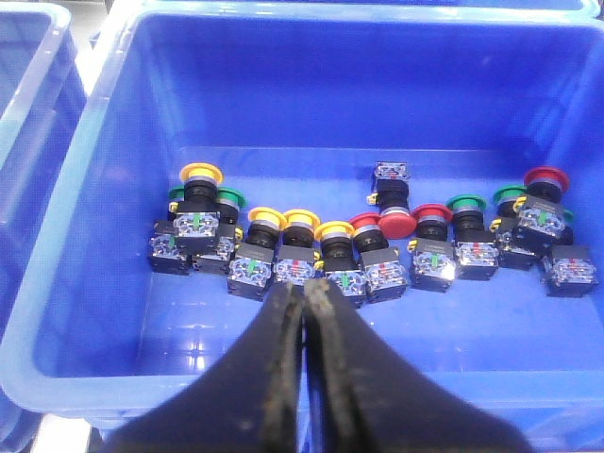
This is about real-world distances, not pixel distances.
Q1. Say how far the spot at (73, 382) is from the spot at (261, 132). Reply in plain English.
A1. About 0.337 meters, straight-line.

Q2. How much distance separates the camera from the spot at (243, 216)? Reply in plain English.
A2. It's 0.461 meters away.

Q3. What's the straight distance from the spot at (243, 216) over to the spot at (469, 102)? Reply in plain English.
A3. roughly 0.257 meters

